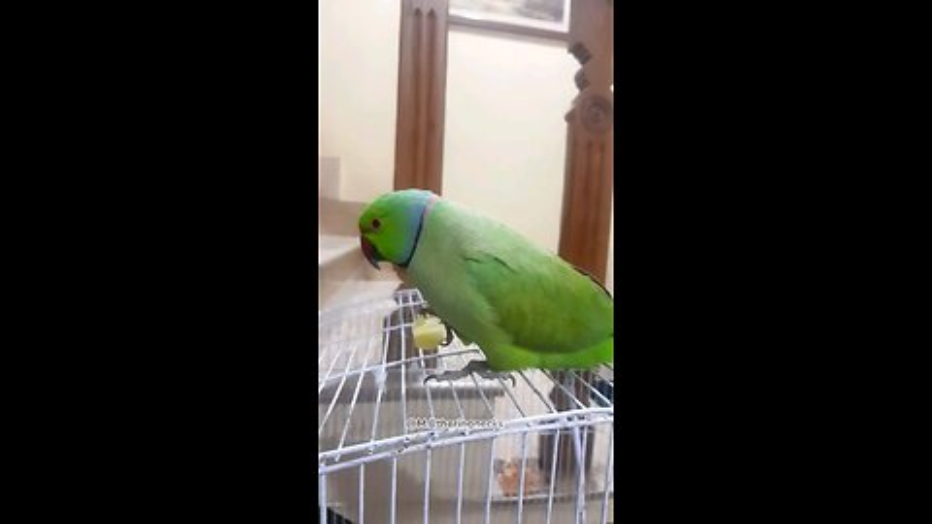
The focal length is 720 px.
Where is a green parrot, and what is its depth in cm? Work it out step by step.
Location: (490, 286)
Opposite edges: (366, 208), (612, 360)
Span in pixels = sqrt((612 - 366)**2 + (360 - 208)**2) = 289 px
Physical span ~ 18.5 cm
Distance = focal length * physical span / span in pixels = 720 * 18.5 / 289 = 46.1 cm
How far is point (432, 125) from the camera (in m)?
0.458
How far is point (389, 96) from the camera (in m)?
0.449
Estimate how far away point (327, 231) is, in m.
0.435
